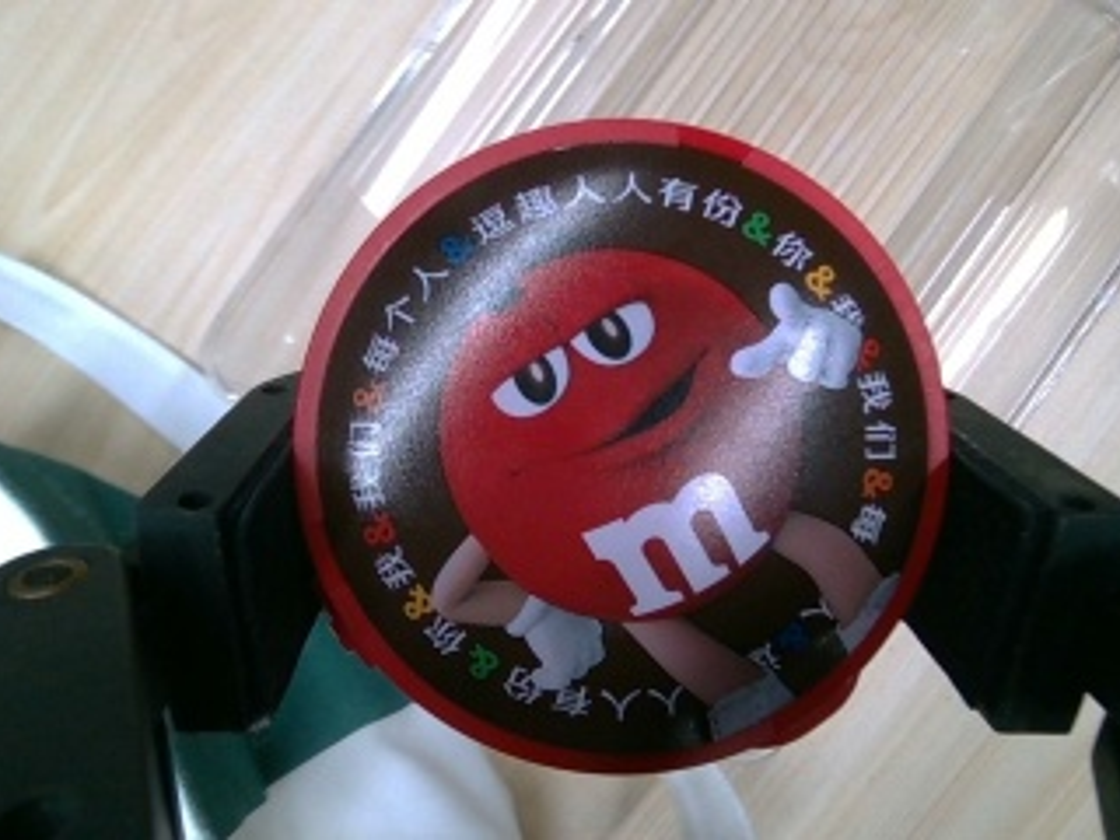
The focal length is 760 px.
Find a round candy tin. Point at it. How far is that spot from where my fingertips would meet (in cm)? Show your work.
Where the fingertips would meet: at (617, 433), depth ≈ 11.2 cm
Round candy tin: at (624, 400), depth ≈ 7.4 cm
Ahead = object depth − fingertip depth = 7.4 − 11.2 = -3.8 cm
Right of the fingertips ≈ -0.3 cm
Down from the fingertips ≈ -0.4 cm
Total distance = √(ahead² + right² + down²) = √((-3.8)² + (-0.3)² + (-0.4)²) = 3.8 cm
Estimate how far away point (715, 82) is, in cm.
24.7
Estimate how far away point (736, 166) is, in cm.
7.3
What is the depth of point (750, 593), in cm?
7.5
